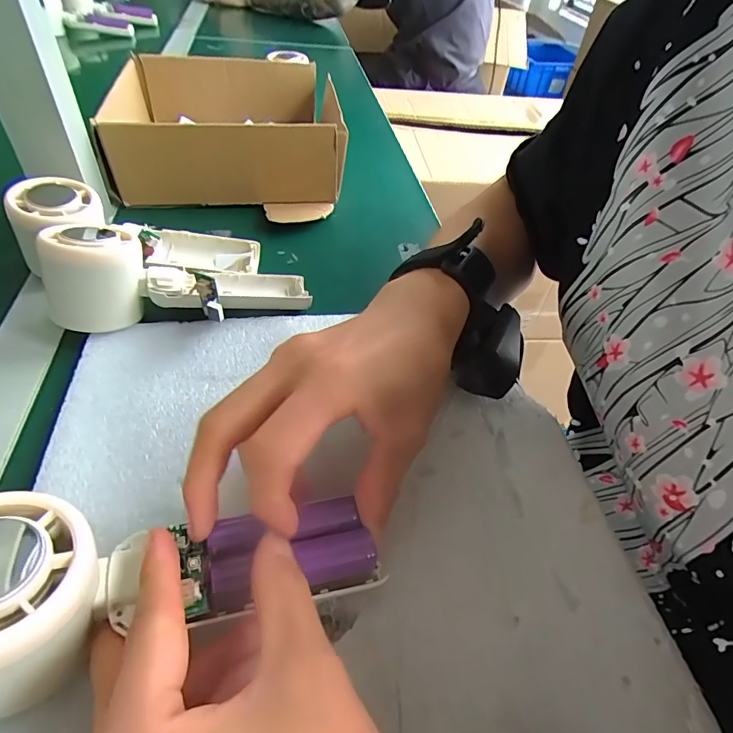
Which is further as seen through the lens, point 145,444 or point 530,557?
point 145,444

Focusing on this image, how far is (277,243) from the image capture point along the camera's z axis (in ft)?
1.299

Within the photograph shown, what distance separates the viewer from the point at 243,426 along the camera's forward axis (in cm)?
18.1

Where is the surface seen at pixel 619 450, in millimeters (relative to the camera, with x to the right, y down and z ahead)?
(132, 44, 243)

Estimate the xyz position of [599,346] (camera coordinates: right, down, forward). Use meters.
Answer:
(0.123, -0.011, 0.244)

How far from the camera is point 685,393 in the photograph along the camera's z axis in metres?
0.215

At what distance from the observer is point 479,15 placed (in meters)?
1.192

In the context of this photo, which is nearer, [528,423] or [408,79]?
[528,423]

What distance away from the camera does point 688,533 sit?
0.703 feet

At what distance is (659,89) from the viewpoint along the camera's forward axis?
20.8cm

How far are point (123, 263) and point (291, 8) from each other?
110.1 centimetres

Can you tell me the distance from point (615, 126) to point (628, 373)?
0.411 feet

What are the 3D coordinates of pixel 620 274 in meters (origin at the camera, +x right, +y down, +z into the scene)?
(0.125, -0.045, 0.229)

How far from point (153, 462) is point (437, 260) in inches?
7.29

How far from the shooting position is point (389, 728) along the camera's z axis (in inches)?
6.77

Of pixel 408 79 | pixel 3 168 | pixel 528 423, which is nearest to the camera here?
pixel 528 423

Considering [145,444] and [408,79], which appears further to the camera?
[408,79]

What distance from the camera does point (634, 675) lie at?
7.56 inches

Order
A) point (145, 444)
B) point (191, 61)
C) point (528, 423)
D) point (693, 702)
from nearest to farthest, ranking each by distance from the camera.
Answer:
point (693, 702), point (145, 444), point (528, 423), point (191, 61)

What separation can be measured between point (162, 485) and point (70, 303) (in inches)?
5.22

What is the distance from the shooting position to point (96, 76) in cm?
87.5

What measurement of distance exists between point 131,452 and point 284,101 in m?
0.505

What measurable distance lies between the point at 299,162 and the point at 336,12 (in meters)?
0.869
